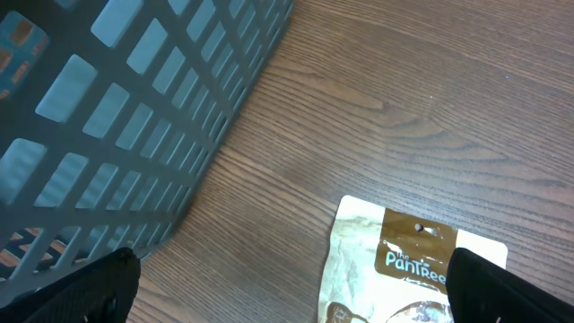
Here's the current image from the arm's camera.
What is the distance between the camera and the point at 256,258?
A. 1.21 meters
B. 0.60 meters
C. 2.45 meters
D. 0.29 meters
D.
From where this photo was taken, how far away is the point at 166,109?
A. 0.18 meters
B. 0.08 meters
A.
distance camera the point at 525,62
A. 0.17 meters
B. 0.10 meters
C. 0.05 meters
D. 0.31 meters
D.
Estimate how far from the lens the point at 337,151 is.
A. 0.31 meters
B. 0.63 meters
A.
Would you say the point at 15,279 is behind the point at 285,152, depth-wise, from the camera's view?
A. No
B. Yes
A.
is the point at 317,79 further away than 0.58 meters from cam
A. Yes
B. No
B.
